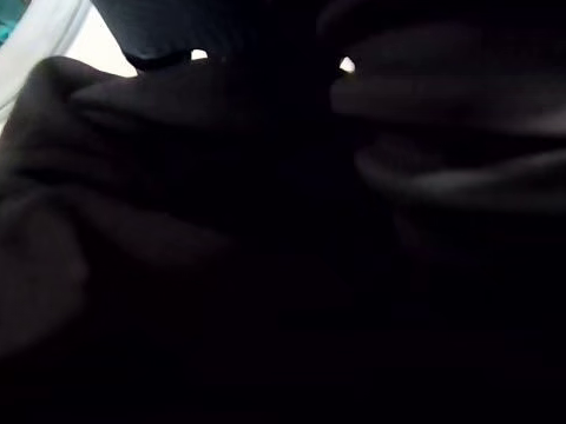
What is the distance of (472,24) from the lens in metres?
0.069

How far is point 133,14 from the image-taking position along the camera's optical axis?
80 millimetres

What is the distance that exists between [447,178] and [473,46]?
1.42 inches

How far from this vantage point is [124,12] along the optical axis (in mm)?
83

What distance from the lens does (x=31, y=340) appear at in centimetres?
9.3

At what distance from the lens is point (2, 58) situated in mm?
242

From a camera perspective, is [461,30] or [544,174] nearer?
[461,30]

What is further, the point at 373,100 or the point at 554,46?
the point at 373,100

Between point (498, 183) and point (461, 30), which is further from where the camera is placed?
point (498, 183)

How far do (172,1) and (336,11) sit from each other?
3.2 cm

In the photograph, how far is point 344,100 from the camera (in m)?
0.096

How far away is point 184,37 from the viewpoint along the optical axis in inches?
3.00

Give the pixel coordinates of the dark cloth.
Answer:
(197, 270)

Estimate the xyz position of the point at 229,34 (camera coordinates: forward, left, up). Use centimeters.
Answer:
(7.5, 1.1, 3.6)

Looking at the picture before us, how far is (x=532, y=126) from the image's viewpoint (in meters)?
0.084

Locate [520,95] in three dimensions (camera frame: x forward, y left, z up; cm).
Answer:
(8.0, -5.1, 2.5)

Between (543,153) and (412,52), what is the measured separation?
0.042 meters
